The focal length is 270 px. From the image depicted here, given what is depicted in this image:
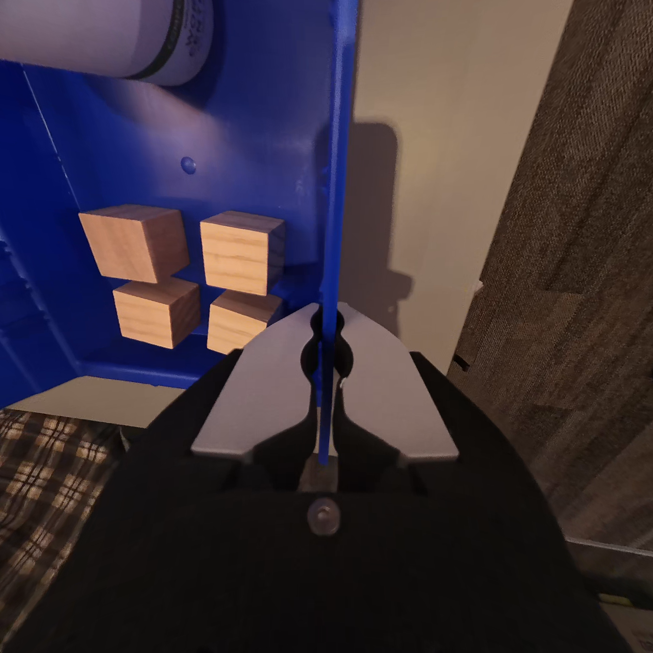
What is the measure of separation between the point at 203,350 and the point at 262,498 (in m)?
0.192

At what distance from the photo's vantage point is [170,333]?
192 mm

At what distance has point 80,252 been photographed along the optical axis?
0.197m

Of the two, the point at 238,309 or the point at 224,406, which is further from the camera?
the point at 238,309

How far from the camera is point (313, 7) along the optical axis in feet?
0.414

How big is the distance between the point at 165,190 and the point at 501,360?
3.955 ft

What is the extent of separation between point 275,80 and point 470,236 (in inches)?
5.52

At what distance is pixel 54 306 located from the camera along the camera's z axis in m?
0.188

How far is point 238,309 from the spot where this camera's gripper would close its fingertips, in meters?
0.068

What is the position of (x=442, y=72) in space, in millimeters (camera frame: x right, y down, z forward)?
(57, -125, 135)

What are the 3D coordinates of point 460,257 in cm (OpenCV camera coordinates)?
(8.7, -4.5, 17.9)

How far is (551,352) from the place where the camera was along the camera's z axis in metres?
1.017

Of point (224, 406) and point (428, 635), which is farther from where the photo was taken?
point (224, 406)

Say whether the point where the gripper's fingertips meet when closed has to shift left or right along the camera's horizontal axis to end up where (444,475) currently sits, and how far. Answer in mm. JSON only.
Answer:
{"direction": "right", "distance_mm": 26}

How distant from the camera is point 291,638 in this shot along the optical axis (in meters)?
0.037

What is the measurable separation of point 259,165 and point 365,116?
0.215 feet

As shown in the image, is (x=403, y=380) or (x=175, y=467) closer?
(x=175, y=467)

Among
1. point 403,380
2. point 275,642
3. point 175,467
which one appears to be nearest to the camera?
point 275,642

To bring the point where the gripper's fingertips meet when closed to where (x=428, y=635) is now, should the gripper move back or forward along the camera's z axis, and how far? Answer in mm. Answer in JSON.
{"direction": "back", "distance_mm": 106}

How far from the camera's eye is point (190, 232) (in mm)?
191

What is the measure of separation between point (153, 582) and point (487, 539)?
5.4 cm

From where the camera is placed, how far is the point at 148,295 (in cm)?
18.4

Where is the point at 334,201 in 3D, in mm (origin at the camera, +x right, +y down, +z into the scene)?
(3, -39, 86)

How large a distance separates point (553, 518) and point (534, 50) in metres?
0.188

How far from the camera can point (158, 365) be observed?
0.207m

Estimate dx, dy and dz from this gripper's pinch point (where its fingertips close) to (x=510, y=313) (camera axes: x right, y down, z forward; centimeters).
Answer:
(64.6, -3.8, 81.9)

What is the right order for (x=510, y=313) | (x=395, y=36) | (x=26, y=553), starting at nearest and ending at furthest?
(x=395, y=36), (x=26, y=553), (x=510, y=313)
